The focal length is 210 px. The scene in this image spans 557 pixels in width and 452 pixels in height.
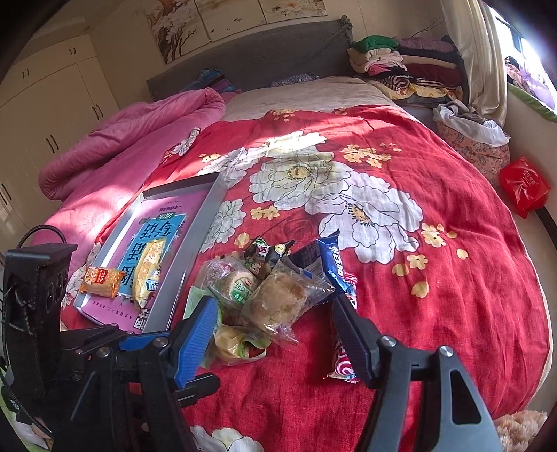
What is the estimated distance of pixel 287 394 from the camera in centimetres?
13.8

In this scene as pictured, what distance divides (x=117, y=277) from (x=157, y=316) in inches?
5.44

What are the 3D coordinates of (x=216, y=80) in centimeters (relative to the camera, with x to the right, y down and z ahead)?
(-55.7, -150.7, 149.3)

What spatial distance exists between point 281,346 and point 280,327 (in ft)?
0.11

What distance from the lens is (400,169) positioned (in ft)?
0.91

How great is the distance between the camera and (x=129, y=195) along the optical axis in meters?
0.47

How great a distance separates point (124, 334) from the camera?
0.490 ft

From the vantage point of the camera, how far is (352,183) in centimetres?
26.4

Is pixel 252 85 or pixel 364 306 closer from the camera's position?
pixel 364 306

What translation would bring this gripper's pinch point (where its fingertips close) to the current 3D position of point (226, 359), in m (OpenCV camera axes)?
(-0.045, 0.066, 0.035)

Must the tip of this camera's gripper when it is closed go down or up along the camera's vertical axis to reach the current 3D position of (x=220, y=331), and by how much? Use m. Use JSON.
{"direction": "down", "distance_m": 0.042}

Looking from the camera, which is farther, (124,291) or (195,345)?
(124,291)

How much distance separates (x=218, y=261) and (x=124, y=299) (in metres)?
0.18

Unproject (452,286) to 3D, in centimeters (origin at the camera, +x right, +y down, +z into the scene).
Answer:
(16.9, 4.1, 15.0)

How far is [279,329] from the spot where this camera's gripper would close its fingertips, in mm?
34

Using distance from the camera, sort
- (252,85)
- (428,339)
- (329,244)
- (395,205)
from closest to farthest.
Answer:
(428,339), (329,244), (395,205), (252,85)

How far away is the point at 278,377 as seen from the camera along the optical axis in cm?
15.1

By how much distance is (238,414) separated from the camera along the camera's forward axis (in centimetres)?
13.6

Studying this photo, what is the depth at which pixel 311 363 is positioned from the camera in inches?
6.00

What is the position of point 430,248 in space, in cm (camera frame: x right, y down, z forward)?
(16.5, 0.5, 18.5)

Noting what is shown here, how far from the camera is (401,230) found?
215 millimetres

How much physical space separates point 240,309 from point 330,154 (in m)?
0.29

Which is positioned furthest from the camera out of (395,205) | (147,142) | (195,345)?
(147,142)

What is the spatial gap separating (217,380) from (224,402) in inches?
1.86

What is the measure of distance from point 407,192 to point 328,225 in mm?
120

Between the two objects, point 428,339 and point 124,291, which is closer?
point 428,339

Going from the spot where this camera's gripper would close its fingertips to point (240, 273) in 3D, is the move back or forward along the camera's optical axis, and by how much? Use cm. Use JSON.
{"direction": "forward", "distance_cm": 5.9}
